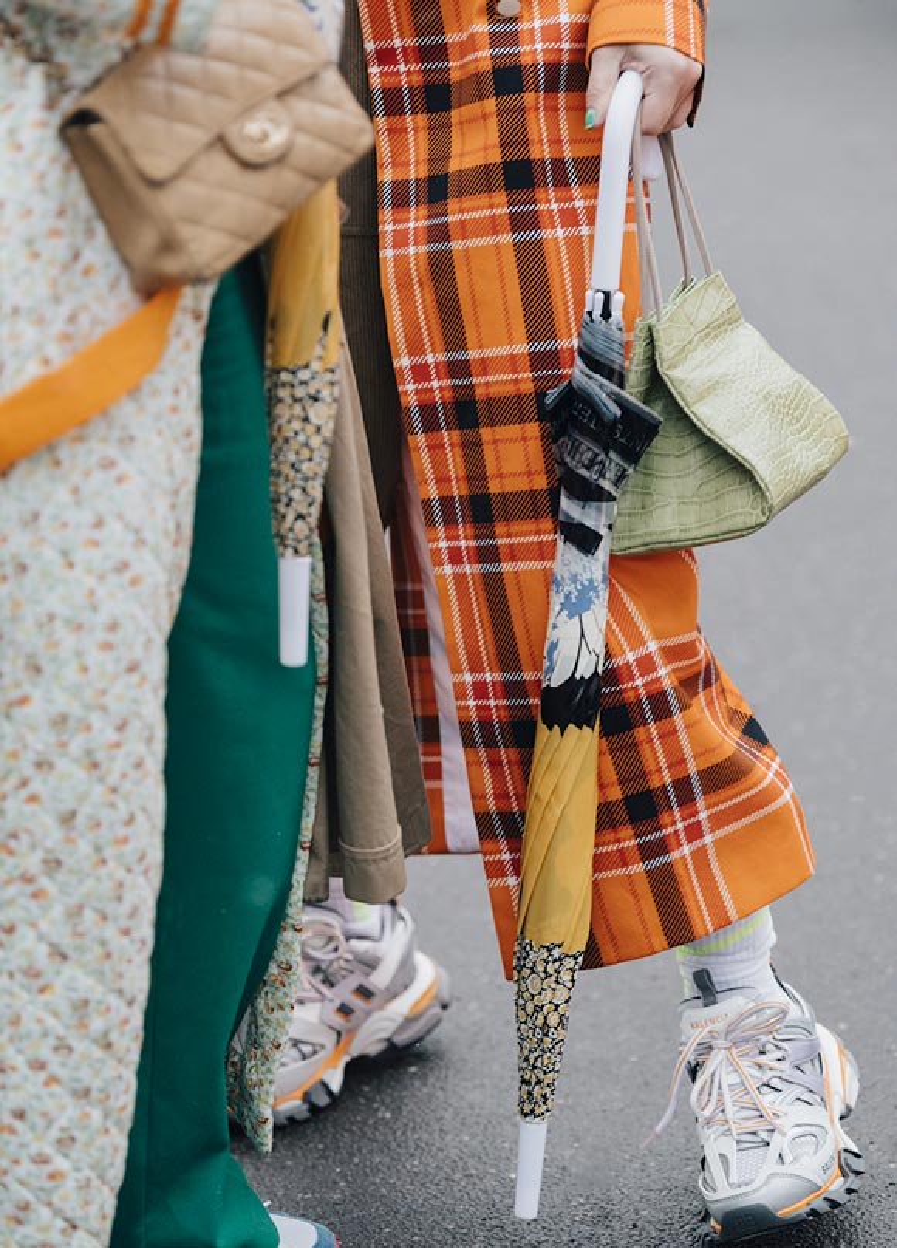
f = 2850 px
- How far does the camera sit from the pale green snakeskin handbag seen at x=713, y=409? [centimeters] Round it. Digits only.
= 212
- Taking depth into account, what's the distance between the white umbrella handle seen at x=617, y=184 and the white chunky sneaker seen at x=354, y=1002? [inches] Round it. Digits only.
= 32
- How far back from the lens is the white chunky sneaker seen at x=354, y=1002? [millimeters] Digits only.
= 2520
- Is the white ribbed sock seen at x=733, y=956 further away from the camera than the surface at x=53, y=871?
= yep
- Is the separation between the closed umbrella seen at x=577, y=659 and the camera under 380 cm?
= yep
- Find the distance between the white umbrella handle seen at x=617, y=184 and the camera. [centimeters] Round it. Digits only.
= 208
